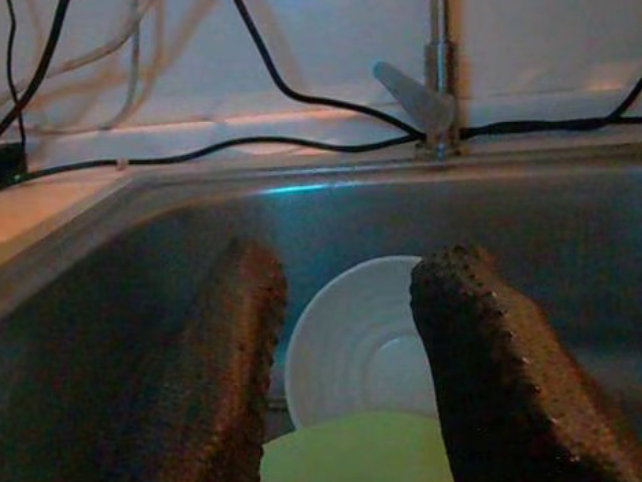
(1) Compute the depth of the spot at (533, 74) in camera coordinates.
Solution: approx. 18.7 inches
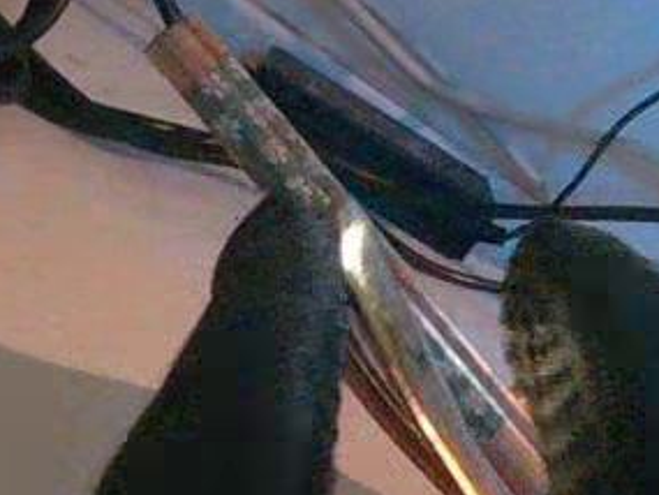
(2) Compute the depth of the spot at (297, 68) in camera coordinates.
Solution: approx. 17.8 inches
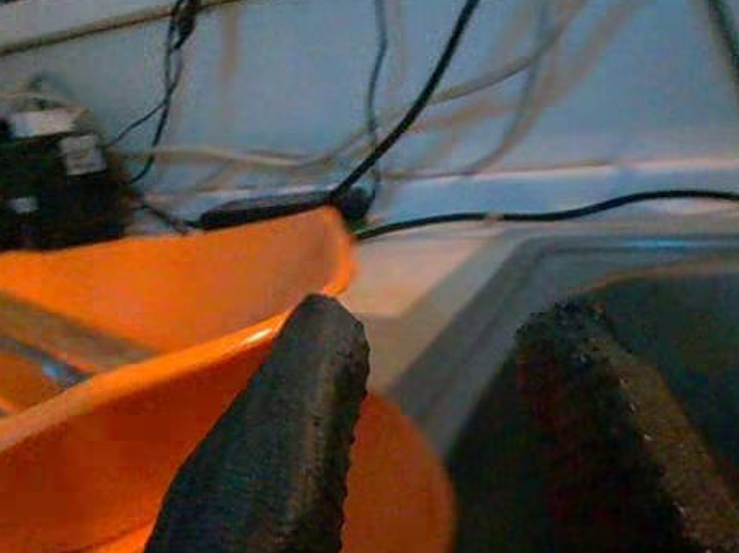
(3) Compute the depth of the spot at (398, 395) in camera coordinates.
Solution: approx. 10.2 inches
